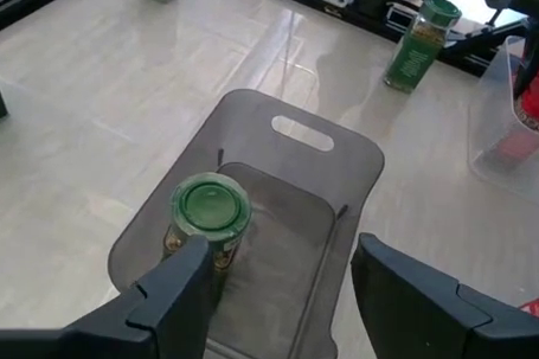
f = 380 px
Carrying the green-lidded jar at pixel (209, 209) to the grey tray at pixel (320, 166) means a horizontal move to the right in the frame.
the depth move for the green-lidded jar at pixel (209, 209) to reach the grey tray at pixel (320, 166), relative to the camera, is farther
